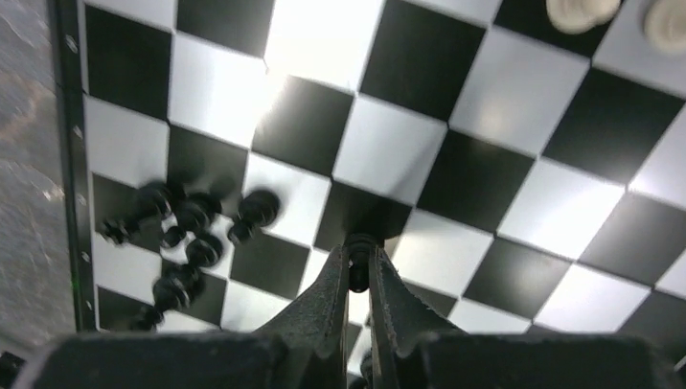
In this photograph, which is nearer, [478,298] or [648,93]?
[648,93]

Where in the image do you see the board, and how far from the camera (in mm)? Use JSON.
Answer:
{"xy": [497, 82], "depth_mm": 125}

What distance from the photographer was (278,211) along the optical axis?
161mm

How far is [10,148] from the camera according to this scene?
197mm

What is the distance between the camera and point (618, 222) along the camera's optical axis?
13.8 cm

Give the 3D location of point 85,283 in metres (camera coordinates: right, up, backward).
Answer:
(-0.124, -0.043, -0.204)

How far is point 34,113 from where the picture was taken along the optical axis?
0.185m

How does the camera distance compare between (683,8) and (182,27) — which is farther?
(182,27)

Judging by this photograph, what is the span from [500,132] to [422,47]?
3.7cm

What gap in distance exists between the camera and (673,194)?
12.9 centimetres

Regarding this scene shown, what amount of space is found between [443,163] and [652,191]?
0.070 meters

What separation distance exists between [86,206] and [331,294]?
138 millimetres

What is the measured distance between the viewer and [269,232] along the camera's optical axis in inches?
6.60

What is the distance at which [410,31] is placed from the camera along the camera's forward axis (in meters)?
0.124

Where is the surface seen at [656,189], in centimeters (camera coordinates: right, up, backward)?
(10.4, 0.2, -13.0)

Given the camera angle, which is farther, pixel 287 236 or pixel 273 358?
pixel 287 236

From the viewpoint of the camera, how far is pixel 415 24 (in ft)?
0.404
